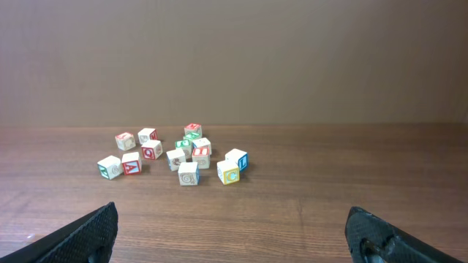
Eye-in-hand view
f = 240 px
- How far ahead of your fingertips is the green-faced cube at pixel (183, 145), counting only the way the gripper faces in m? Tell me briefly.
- About 0.356 m along the axis.
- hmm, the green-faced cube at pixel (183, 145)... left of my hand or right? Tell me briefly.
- left
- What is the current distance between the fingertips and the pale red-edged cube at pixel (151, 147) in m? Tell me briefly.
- Close to 0.425 m.
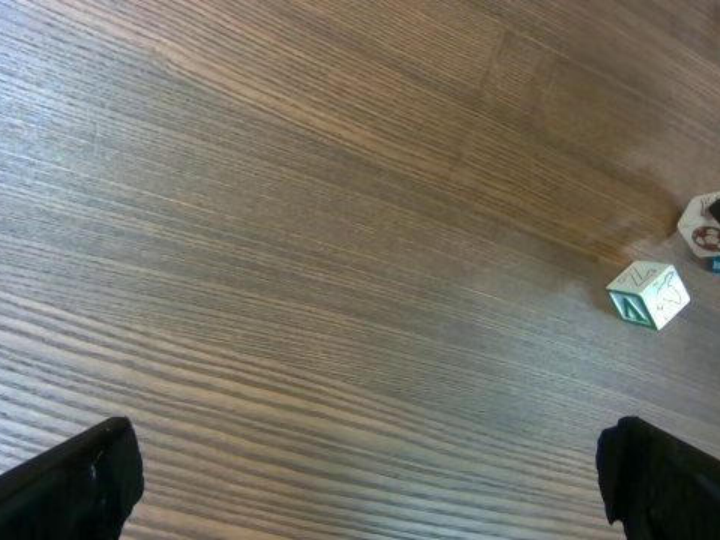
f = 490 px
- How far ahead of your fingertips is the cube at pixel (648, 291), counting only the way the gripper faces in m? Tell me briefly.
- About 0.184 m along the axis.
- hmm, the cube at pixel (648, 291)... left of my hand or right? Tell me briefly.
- right
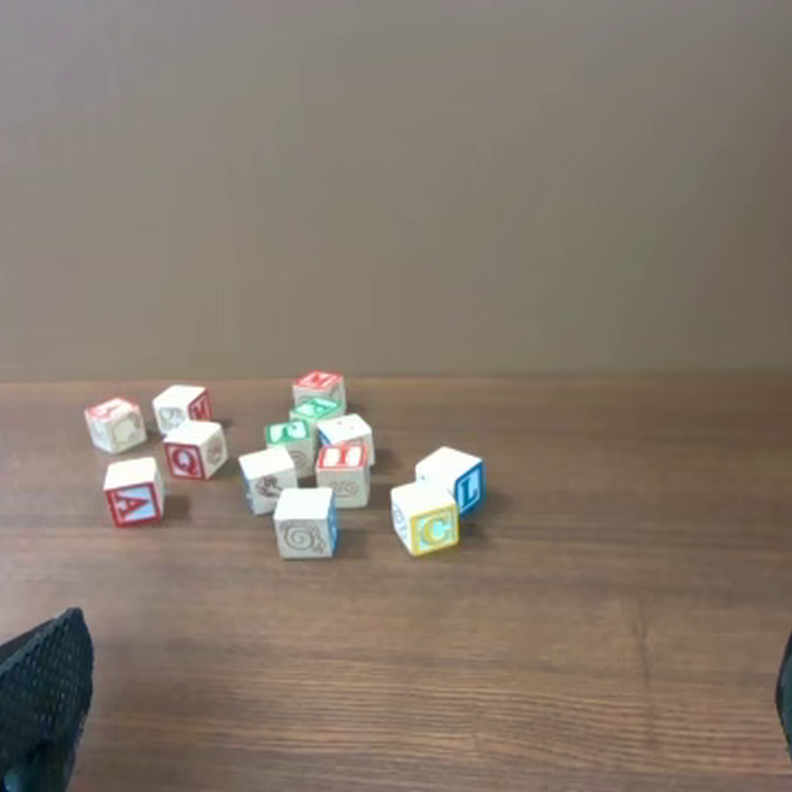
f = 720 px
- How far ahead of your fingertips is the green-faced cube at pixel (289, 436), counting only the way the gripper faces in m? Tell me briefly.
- About 0.356 m along the axis.
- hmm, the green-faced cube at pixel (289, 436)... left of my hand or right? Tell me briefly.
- left
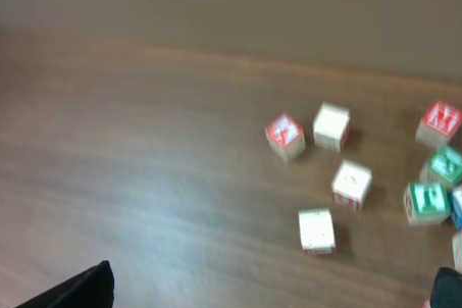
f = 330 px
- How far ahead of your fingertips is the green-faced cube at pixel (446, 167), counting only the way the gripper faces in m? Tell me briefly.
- About 0.204 m along the axis.
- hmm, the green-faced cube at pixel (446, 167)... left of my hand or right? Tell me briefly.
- right
